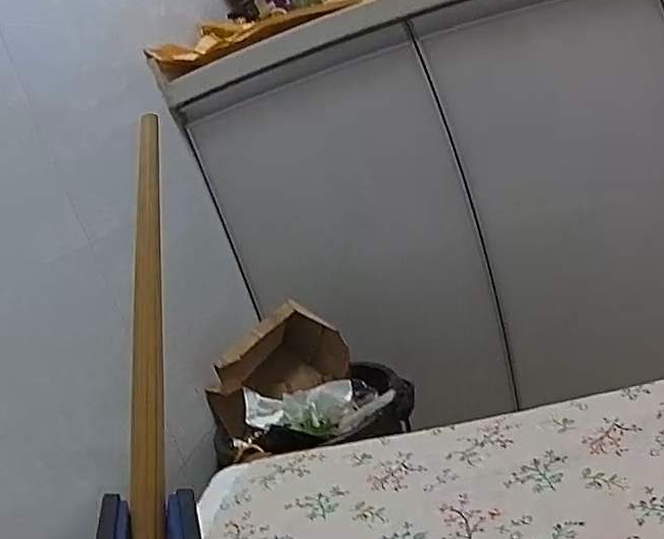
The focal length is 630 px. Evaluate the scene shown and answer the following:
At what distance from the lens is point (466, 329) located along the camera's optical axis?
1.002 metres

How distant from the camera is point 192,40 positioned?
1162mm

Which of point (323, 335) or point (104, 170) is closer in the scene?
point (104, 170)

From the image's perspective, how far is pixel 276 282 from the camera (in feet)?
3.463

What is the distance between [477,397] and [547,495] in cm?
56.9

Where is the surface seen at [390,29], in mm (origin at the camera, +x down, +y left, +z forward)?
(-357, -105, 899)

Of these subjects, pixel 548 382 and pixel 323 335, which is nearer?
pixel 323 335

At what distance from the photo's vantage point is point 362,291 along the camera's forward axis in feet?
3.363

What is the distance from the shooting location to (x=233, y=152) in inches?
39.60

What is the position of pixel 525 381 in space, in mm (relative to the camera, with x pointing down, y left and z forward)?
(170, -327, 1001)

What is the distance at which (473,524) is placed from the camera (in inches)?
18.05

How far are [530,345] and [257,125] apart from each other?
55.3 centimetres

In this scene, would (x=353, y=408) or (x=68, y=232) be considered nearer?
(x=68, y=232)

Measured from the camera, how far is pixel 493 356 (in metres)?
1.003

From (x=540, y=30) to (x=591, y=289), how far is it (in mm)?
390

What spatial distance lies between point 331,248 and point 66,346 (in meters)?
0.499

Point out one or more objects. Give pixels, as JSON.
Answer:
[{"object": "long wooden chopstick", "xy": [147, 316]}]

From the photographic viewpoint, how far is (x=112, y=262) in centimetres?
73.5
